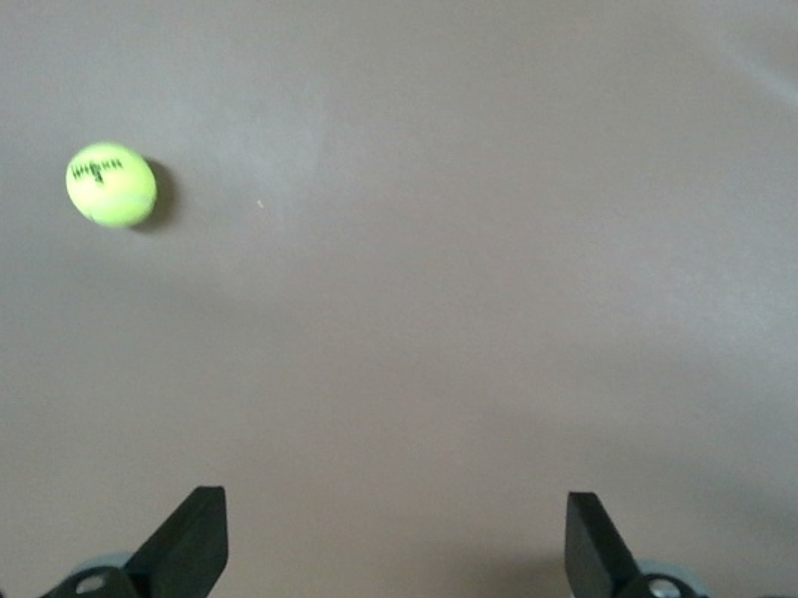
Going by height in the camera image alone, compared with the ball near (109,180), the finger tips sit lower.
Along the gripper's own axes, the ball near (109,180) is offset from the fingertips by 0.26 metres left, 0.14 metres up and 0.32 metres forward.
